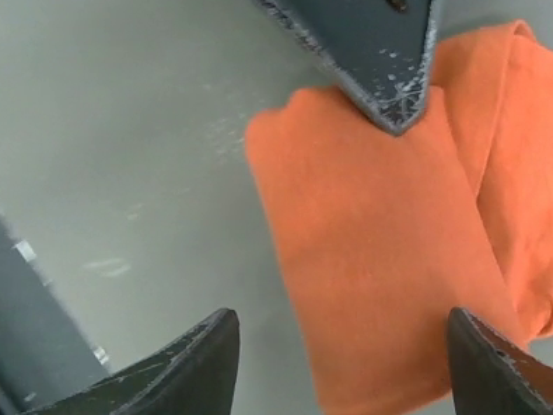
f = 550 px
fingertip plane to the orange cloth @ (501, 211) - 36 millimeters
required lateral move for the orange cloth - Right
